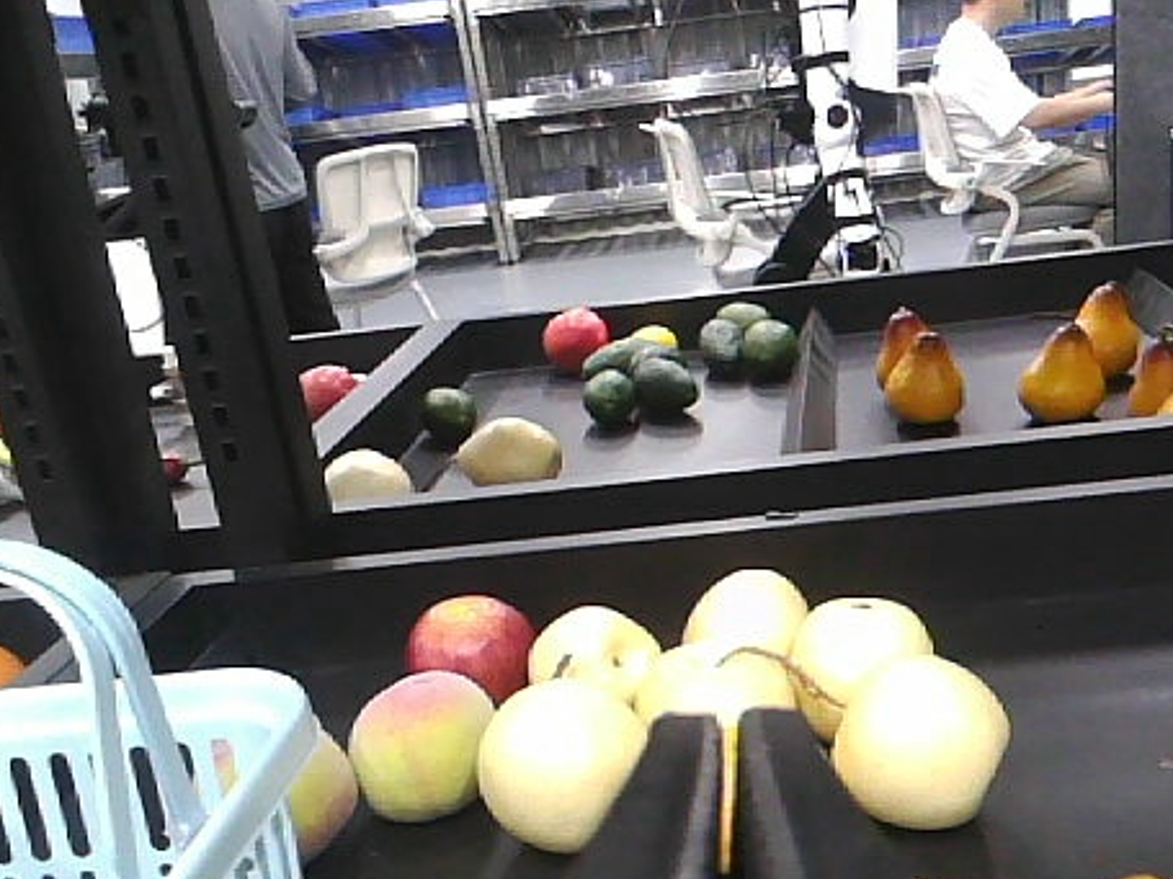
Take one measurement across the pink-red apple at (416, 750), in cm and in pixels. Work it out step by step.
True span ~ 7.9 cm
Edges: (403, 819), (432, 670)
Span in the image = sqrt((432 - 403)**2 + (819 - 670)**2) = 152 px
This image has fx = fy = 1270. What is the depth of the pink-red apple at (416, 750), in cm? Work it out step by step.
Depth = focal length * true span / span in the image = 1270 * 7.9 / 152 = 66.0 cm
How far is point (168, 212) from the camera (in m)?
0.805
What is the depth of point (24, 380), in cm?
85.2
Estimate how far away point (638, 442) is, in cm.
127.4
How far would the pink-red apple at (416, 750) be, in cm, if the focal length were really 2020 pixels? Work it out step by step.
Depth = focal length * true span / span in the image = 2020 * 7.9 / 152 = 105.0 cm
